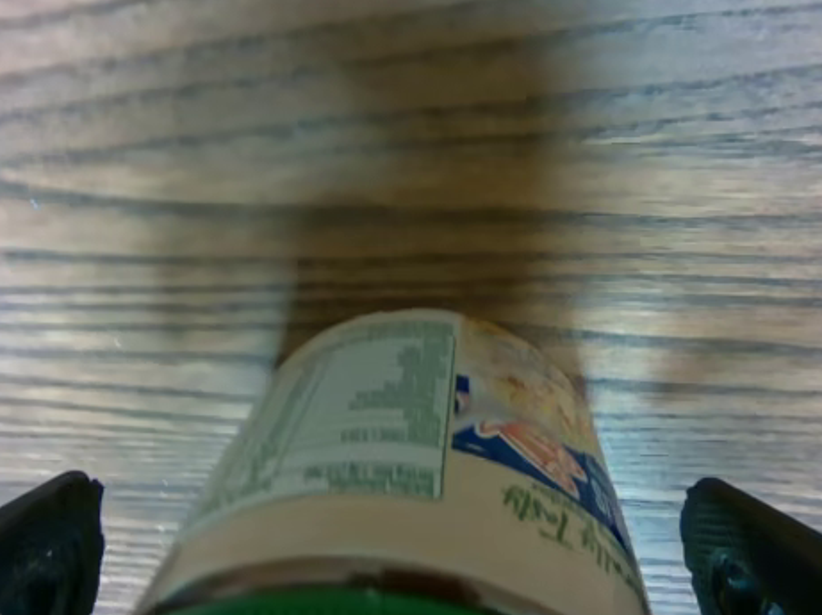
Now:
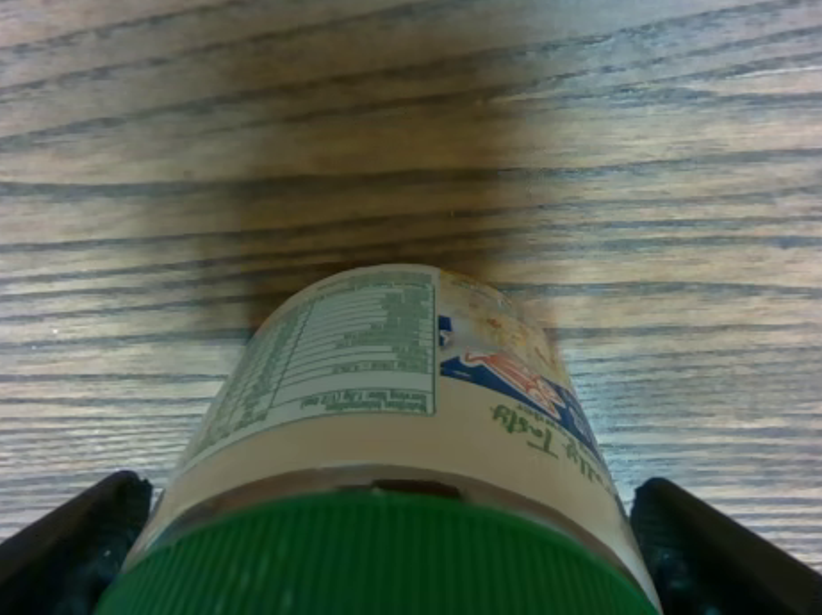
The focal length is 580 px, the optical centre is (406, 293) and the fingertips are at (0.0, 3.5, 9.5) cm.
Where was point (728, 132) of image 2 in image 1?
out of view
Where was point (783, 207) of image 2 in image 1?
out of view
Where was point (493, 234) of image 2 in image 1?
[572, 279]
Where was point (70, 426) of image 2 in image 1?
[123, 436]
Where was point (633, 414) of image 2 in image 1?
[701, 474]
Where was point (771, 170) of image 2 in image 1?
out of view
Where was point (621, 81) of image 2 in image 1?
[728, 130]
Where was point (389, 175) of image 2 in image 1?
[469, 212]
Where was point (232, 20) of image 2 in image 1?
[324, 45]
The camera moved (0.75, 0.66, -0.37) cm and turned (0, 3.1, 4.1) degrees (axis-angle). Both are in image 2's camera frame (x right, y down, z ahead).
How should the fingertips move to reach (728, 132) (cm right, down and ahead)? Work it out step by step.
Same point in image 1: out of view, so can't triangulate
Depth ≈ 9.9 cm
Right of the camera = (x − centre x) × depth ÷ focal length = (728 − 406) × 9.9 ÷ 580 = 5.5 cm
Down from the camera = (y − centre y) × depth ÷ focal length = (132 − 293) × 9.9 ÷ 580 = -2.7 cm
Offset = (right, down, depth) − fingertips = (5.5, -2.7, 9.9) − (0.0, 3.5, 9.5) = (5.5, -6.2, 0.4) cm
Between the fingers? no
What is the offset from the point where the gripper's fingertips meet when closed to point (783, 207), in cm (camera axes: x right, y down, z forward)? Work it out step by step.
Same point in image 1: out of view, so can't triangulate
Depth ≈ 10.4 cm
Right of the camera = (x − centre x) × depth ÷ focal length = (783 − 406) × 10.4 ÷ 580 = 6.8 cm
Down from the camera = (y − centre y) × depth ÷ focal length = (207 − 293) × 10.4 ÷ 580 = -1.5 cm
Offset = (right, down, depth) − fingertips = (6.8, -1.5, 10.4) − (0.0, 3.5, 9.5) = (6.8, -5.0, 0.9) cm
Between the fingers? no
